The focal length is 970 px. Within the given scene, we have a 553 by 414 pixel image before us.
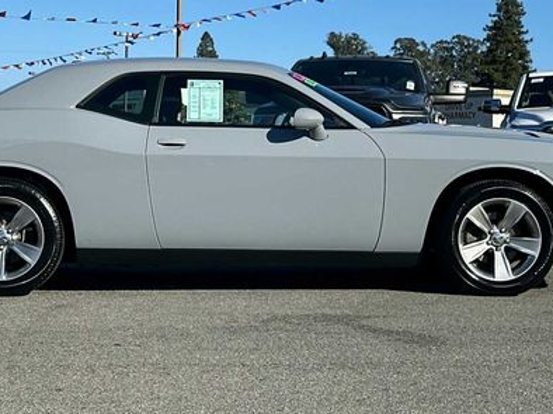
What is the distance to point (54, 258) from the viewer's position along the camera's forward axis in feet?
19.8

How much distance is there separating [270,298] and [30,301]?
1485 millimetres

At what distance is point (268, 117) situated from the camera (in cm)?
618

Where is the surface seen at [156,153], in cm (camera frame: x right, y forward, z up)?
(-75, 603, 33)

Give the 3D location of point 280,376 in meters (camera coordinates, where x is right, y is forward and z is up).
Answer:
(0.01, 4.27, -0.74)

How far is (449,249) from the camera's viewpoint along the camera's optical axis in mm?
6154

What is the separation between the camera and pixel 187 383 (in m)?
4.14

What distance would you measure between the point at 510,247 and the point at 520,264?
13 cm

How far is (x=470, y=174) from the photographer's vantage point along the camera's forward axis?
20.5 ft

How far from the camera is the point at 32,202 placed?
6.01 meters

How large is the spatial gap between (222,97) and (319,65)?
24.5ft

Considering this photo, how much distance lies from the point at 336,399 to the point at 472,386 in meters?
0.62

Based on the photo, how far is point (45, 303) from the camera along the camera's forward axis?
5.88m

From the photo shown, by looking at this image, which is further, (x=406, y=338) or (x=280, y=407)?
(x=406, y=338)

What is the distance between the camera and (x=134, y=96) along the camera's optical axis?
619 cm

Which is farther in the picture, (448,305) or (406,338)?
(448,305)

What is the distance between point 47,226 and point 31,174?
35 centimetres

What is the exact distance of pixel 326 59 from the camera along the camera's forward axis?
13530mm

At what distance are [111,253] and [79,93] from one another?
41.2 inches

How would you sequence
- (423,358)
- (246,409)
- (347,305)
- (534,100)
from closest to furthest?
(246,409) → (423,358) → (347,305) → (534,100)

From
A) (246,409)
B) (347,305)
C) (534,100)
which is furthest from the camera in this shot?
(534,100)

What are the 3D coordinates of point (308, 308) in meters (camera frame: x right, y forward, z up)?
(0.18, 5.79, -0.60)
